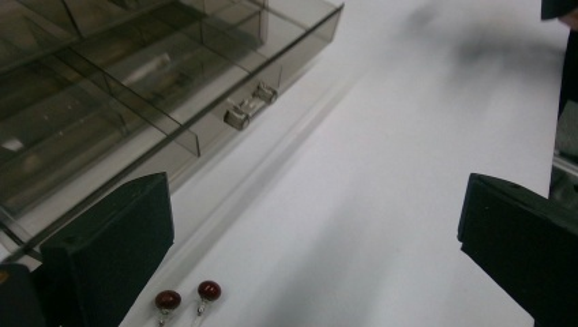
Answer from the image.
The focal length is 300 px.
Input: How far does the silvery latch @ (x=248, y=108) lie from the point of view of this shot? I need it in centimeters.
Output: 15.8 centimeters
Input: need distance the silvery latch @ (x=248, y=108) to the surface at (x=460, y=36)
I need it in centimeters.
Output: 30.5 centimeters
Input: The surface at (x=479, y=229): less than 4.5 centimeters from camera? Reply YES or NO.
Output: NO
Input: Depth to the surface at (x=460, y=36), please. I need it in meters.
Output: 0.337 meters
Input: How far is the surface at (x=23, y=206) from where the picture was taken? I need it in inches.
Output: 6.3 inches
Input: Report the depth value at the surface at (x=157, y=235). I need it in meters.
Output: 0.080 meters
